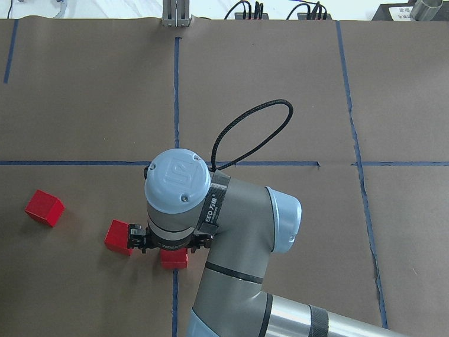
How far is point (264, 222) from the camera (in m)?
0.494
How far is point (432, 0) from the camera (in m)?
1.076
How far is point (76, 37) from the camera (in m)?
1.023
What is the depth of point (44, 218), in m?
0.819
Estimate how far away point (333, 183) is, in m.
0.887
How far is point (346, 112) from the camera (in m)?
0.943
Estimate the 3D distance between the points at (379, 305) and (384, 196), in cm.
22.8
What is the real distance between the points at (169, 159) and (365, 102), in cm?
67.2
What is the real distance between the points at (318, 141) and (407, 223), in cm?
25.2
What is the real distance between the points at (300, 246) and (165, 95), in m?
0.460
